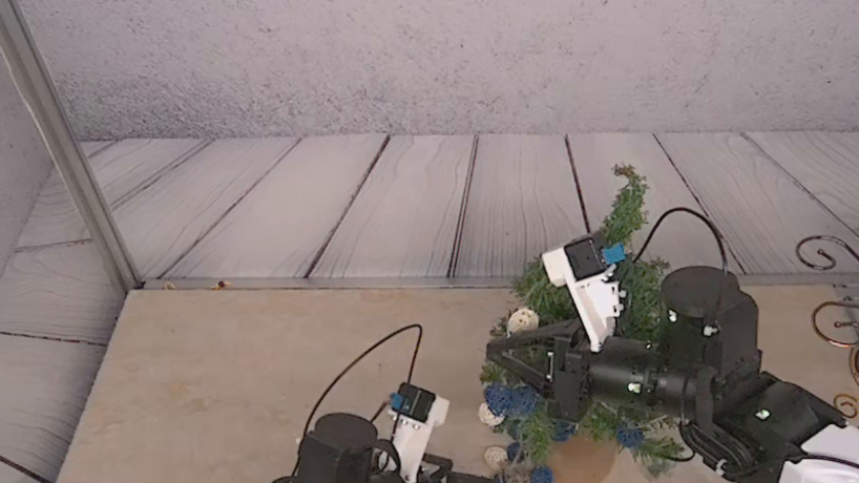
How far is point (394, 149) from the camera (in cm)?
110.1
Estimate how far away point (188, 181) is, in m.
1.131
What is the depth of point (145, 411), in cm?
109.5
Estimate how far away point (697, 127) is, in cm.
108.0
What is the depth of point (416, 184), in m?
1.141
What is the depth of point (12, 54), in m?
0.949
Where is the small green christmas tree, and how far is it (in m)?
(583, 453), 0.974 m
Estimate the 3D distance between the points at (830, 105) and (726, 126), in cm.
13.4
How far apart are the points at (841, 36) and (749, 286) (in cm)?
39.7
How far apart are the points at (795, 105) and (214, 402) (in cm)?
88.2
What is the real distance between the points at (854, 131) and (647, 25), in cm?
34.4
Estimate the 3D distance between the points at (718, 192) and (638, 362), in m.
0.625
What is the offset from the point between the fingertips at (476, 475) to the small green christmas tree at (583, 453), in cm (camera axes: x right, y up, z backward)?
13.4, 0.6, -12.2
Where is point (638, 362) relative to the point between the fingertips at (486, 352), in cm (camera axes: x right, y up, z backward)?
12.0, -0.7, 7.4
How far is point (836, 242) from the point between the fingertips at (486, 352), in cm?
39.4
